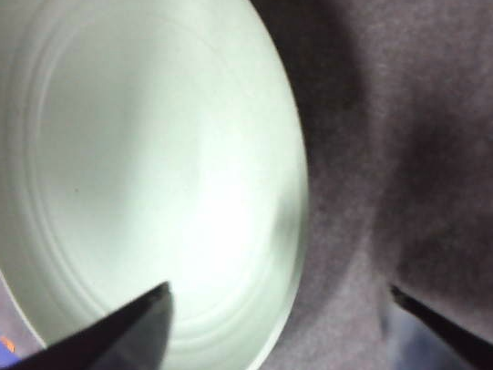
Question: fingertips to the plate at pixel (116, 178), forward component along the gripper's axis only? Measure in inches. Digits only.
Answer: 2.9

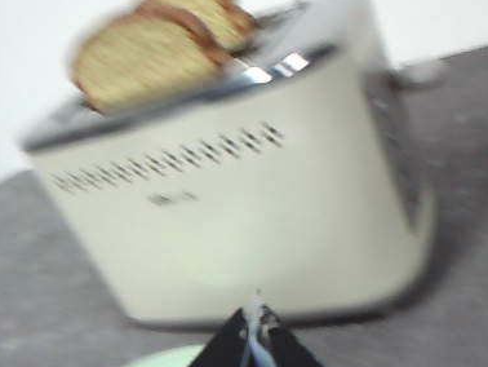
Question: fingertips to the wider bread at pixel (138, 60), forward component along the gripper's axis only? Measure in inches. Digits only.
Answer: 9.4

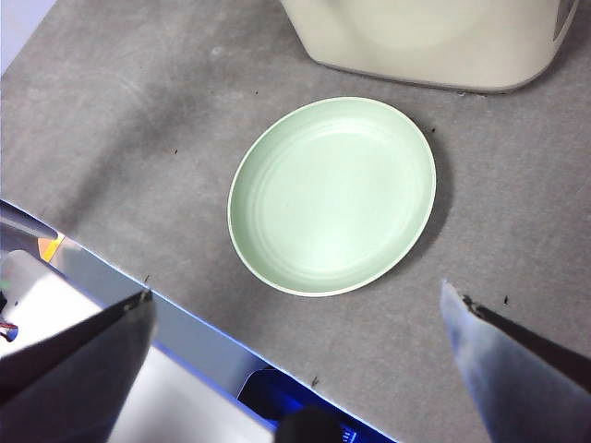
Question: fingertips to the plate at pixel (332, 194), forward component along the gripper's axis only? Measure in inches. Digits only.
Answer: 10.2

